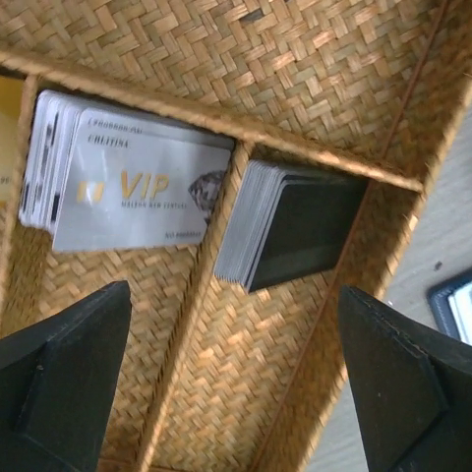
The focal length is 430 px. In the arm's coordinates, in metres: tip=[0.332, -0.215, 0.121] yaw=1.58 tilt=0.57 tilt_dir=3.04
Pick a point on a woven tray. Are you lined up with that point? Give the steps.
Woven tray: pixel (336, 81)
Spot straight below the gripper: (225, 253)
Offset right in the image ≈ 0.062 m
Offset up in the image ≈ 0.073 m
Image right, in the arm's axes = (cos(yaw), sin(yaw)) = (cos(1.58), sin(1.58)) = (-0.009, 1.000)
Image up, in the arm's axes = (-sin(yaw), cos(yaw)) = (-1.000, -0.009)
Move = offset right · image right + offset up · image up = 0.062 · (-0.009, 1.000) + 0.073 · (-1.000, -0.009) = (-0.074, 0.061) m
Goal = tip + move = (0.332, -0.215) + (-0.074, 0.061) = (0.258, -0.154) m
Length of the move = √((-0.074)² + 0.061²) = 0.096 m
Lined up (within 0.02 m)? 0.096 ≥ 0.02, so no
